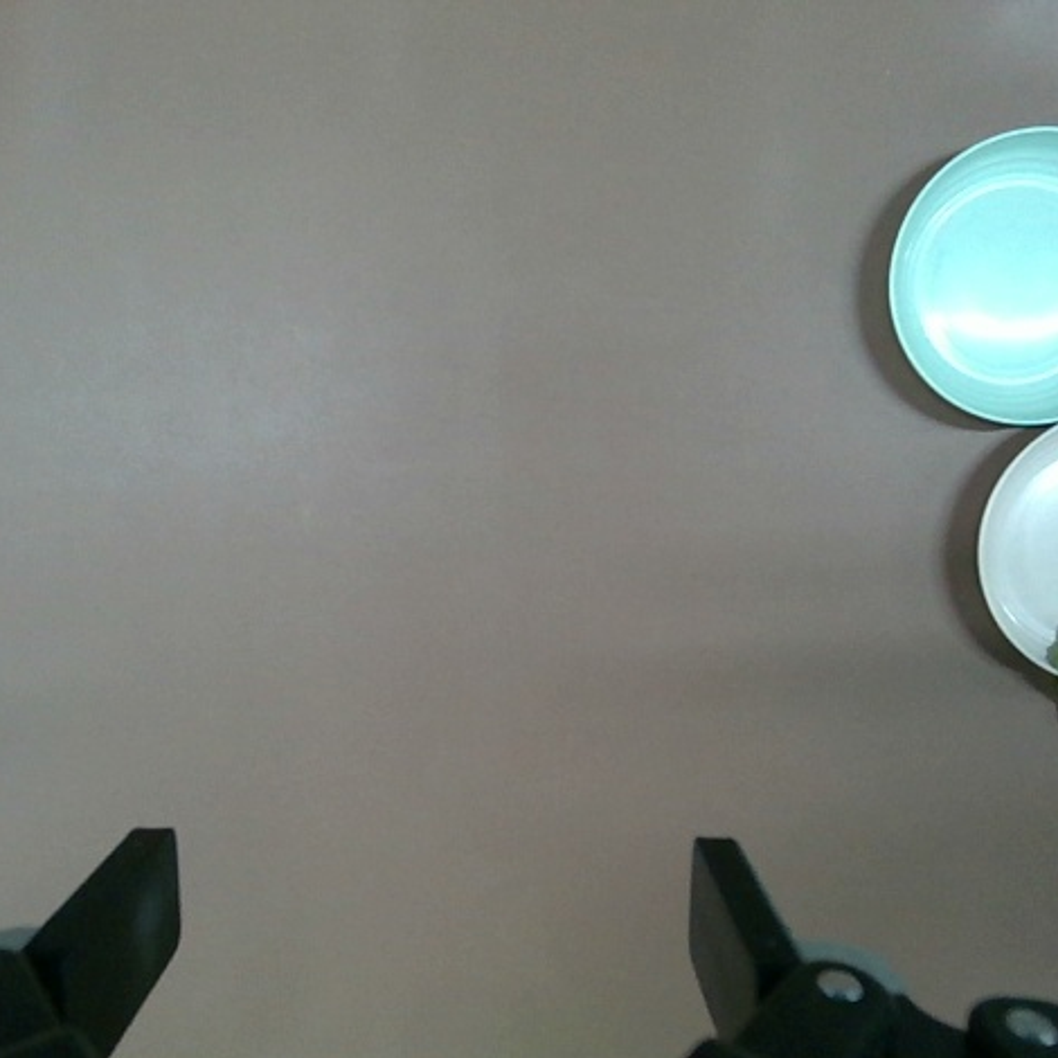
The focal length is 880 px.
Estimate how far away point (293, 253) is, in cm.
63.1
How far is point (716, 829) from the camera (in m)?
0.663
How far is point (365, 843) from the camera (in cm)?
67.4
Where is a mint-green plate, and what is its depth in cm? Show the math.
Position in the image: (1036, 271)
Edges: (1037, 129), (1037, 424)
Apparent size = 424 - 129 = 295 px
Actual size ≈ 19.8 cm
Distance = focal length * actual size / apparent size = 880 * 19.8 / 295 = 59.1 cm
